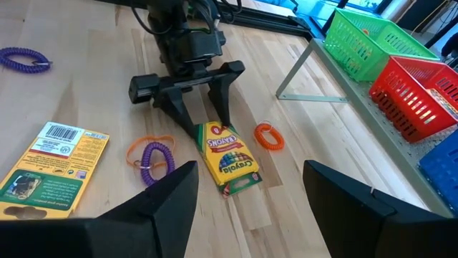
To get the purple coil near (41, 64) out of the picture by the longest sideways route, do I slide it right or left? Right
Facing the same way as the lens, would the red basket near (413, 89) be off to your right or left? Right
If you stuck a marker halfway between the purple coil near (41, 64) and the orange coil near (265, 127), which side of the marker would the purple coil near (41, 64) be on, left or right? Left
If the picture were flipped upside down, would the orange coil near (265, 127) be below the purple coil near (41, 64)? No
